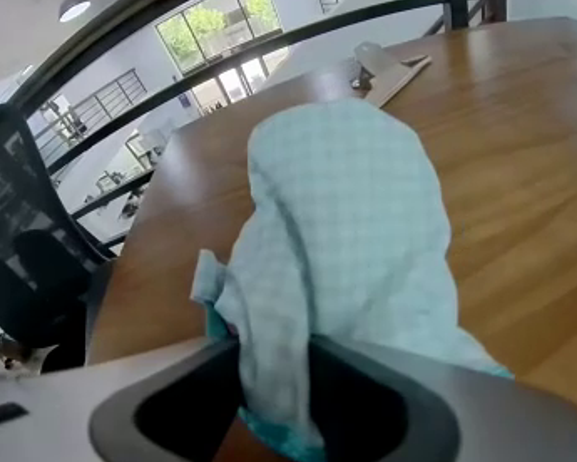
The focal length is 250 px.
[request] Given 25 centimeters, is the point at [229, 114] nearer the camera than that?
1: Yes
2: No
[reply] 2
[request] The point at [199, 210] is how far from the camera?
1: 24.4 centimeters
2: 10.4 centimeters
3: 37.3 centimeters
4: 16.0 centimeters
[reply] 1
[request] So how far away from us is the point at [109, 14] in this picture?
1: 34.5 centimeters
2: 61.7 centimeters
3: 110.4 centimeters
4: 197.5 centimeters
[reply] 1
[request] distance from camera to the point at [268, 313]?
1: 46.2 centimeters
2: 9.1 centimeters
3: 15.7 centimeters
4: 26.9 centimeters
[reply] 2
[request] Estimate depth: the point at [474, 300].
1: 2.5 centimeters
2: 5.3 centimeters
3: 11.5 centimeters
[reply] 3
